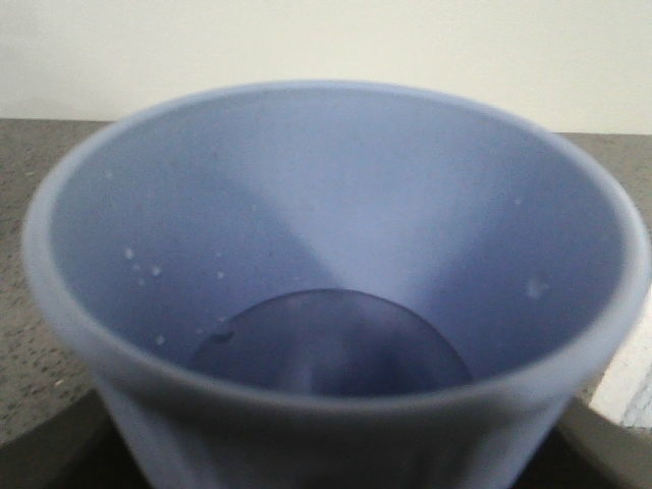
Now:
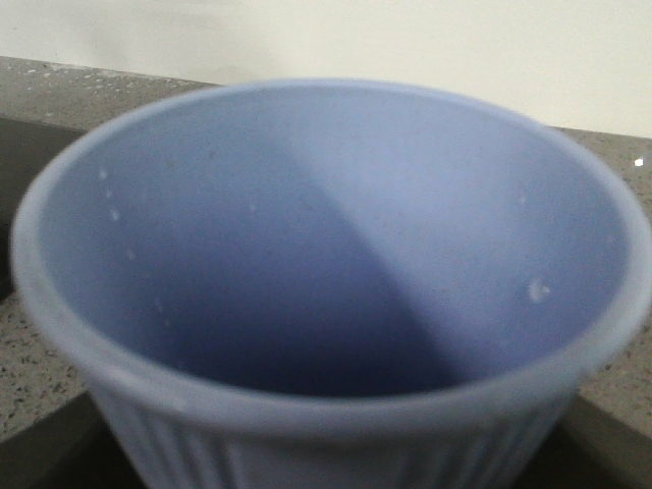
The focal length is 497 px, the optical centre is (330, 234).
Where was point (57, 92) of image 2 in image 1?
out of view
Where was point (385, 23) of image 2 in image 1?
[205, 51]
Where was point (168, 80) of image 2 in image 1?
out of view
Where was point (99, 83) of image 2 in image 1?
out of view
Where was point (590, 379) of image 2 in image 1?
hidden
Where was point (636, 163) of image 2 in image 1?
hidden
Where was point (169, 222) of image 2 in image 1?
moved
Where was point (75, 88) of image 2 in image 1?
out of view
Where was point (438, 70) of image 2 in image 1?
hidden
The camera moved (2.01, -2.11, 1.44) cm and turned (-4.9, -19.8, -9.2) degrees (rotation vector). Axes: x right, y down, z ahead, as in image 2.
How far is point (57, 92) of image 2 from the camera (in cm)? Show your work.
Same point in image 1: out of view, so can't triangulate
Estimated depth ≈ 37.6 cm
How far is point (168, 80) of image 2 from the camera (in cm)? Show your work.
Same point in image 1: out of view, so can't triangulate
Estimated depth ≈ 38.3 cm
